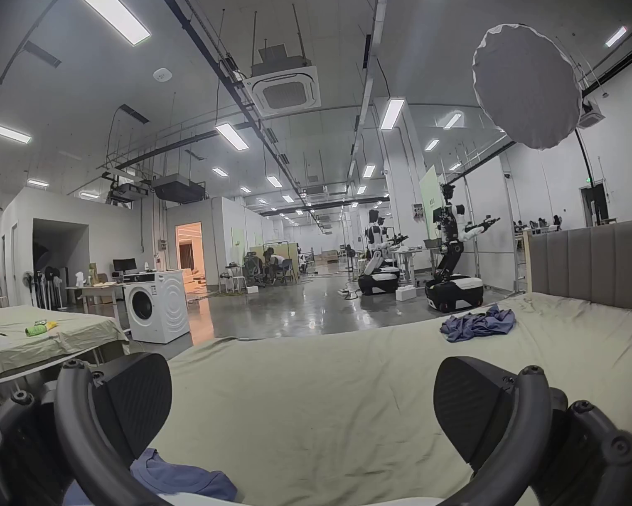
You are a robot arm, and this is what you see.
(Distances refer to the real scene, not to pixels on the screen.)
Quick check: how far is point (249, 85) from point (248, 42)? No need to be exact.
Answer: Roughly 7 ft.
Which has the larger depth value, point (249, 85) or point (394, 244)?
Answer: Point (394, 244).
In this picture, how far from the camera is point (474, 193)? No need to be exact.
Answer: Roughly 10 ft.
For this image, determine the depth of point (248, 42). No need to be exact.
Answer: Roughly 11 ft.
